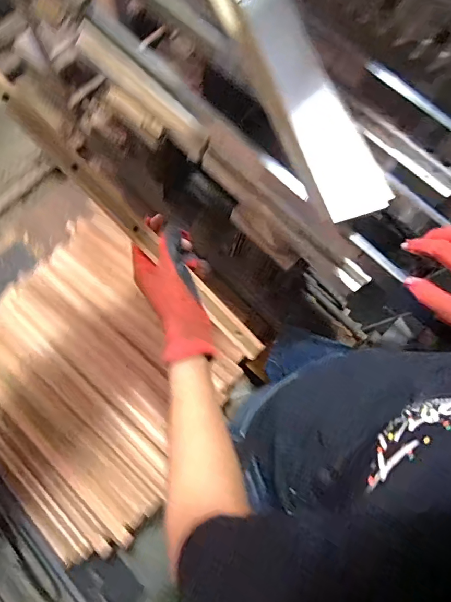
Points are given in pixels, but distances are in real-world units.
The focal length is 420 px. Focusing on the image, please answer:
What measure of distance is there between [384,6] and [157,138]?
41.5cm

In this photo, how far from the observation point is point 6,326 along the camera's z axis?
92.1 centimetres

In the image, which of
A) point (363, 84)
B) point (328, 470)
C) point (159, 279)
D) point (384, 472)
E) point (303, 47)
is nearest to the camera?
point (384, 472)

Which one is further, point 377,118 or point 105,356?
point 105,356

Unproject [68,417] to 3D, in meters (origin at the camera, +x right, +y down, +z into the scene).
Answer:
(-0.352, 0.255, 0.918)

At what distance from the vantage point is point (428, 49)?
0.61 metres

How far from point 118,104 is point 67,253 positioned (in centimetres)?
42.3

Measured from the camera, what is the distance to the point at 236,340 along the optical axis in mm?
558

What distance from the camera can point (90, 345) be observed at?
92.8 centimetres

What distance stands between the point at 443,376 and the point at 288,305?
57.6 cm

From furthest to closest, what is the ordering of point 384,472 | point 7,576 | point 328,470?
point 7,576 → point 328,470 → point 384,472

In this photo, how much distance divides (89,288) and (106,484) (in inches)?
17.57

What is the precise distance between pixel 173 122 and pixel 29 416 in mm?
707

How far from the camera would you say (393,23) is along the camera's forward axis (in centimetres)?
64.3

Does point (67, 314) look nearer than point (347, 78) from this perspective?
No

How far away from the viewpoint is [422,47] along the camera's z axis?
0.61 meters

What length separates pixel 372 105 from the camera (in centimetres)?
70.3

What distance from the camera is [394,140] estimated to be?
73.0 cm

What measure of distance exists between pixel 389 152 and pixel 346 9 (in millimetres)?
241

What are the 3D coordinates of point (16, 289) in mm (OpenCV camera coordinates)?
(-497, -29, 943)

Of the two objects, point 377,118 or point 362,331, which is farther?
point 362,331

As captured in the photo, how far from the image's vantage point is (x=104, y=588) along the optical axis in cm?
98.4

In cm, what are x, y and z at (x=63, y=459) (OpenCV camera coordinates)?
(-36.3, 34.9, 92.7)
